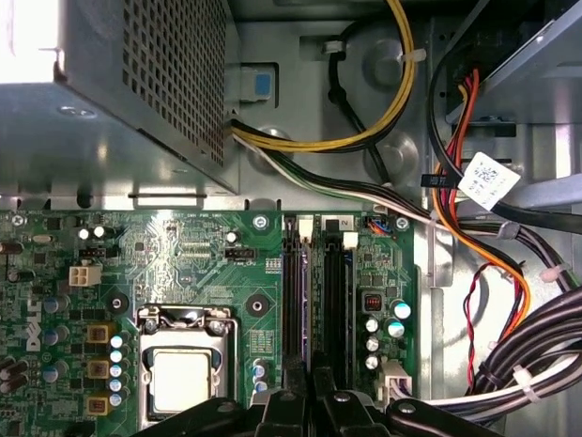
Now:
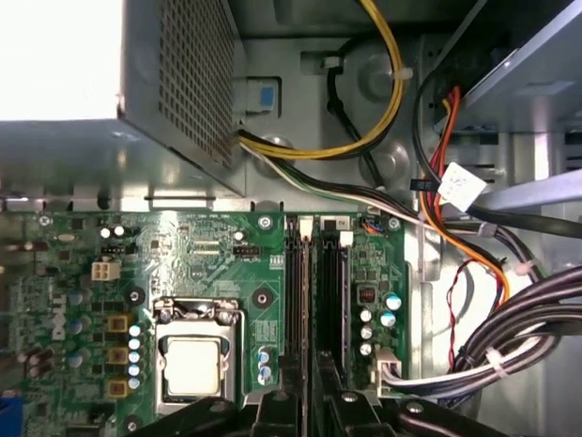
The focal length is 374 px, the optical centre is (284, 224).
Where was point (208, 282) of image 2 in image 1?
[198, 288]
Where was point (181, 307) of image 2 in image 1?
[168, 316]
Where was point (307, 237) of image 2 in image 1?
[307, 238]
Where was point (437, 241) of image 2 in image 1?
[449, 243]
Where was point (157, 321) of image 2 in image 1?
[141, 331]
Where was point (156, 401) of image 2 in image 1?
[140, 419]
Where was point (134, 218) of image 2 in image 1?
[117, 217]
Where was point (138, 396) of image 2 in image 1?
[121, 413]
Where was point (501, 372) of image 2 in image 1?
[532, 395]
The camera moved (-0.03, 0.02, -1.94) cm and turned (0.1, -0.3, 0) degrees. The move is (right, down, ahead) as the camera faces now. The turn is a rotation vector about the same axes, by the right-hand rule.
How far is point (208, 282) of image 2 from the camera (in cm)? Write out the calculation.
Same point in image 1: (198, 288)
Lens distortion: small
Corrected for the turn = (198, 288) rotated by (-0.1, 0.3, 0) degrees = (200, 289)
Parallax in x = 200 - 208 = -8 px, too small to triangulate
Estimated depth ≈ 21.4 cm
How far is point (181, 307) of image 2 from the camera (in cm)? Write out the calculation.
Same point in image 1: (168, 316)
Lens distortion: small
Corrected for the turn = (168, 316) rotated by (-0.1, 0.3, 0) degrees = (170, 317)
Parallax in x = 170 - 181 = -11 px
Pixels from centre = 170 - 284 = -114 px
Depth = (focal length × move right - pixels from centre × move ahead) / parallax = (374 × (-0.03) - (-114) × (-1.94)) / (-11) = (-11.22 - 221.16) / (-11) = -232.38 / (-11) = 21.1 cm
